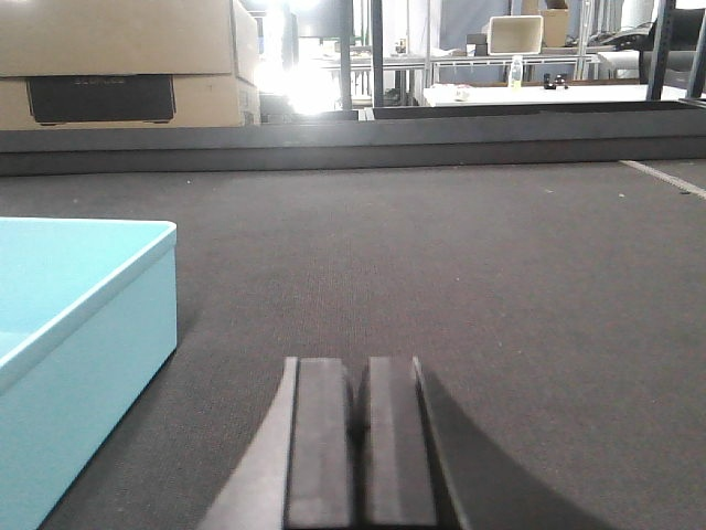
Prompt: Would you say the surface at <266, 319> sits under 0.8 m away from the camera?
Response: yes

Prompt: Would you say the surface at <53, 315> sits under 1 m away from the camera?
Response: yes

Prompt: Would you say the surface at <88, 192> sits under 2 m away from the camera?
Response: yes

Prompt: Would you say the surface at <331, 176> sits under 0.6 m away from the camera?
Response: no

